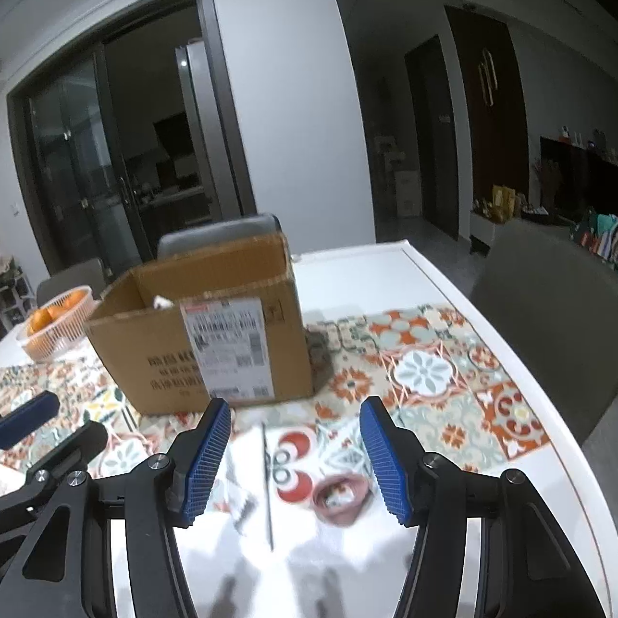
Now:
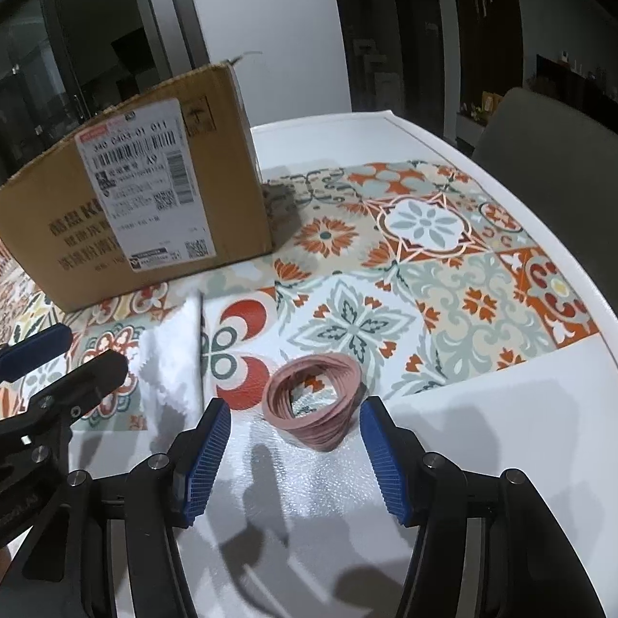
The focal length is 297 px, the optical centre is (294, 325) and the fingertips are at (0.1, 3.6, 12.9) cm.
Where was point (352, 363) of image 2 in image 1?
[364, 479]
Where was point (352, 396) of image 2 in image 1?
[363, 497]
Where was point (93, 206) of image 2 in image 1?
[188, 355]
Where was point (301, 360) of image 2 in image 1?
[333, 476]
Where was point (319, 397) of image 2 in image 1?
[343, 496]
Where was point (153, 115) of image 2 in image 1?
[242, 307]
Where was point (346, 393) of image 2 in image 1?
[359, 495]
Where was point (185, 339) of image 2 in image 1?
[254, 455]
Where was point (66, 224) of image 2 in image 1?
[163, 361]
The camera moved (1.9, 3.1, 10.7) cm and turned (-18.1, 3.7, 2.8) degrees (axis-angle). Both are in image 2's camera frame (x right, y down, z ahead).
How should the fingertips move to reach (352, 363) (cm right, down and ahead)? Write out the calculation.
Same point in image 1: (364, 479)
Lens distortion: too large to triangulate
Depth by eye ≈ 14.2 cm
Right of the camera ≈ 2.9 cm
Down from the camera ≈ 1.9 cm
From the fingertips = (right, down, depth) − fingertips = (2.9, 1.9, 14.2) − (0.1, 3.6, 12.9) = (2.8, -1.7, 1.3) cm
Between the fingers? no
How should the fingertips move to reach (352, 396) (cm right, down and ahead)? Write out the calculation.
Same point in image 1: (363, 497)
Lens distortion: too large to triangulate
Depth by eye ≈ 13.1 cm
Right of the camera ≈ 2.7 cm
Down from the camera ≈ 3.2 cm
From the fingertips = (right, down, depth) − fingertips = (2.7, 3.2, 13.1) − (0.1, 3.6, 12.9) = (2.6, -0.4, 0.2) cm
Between the fingers? maybe
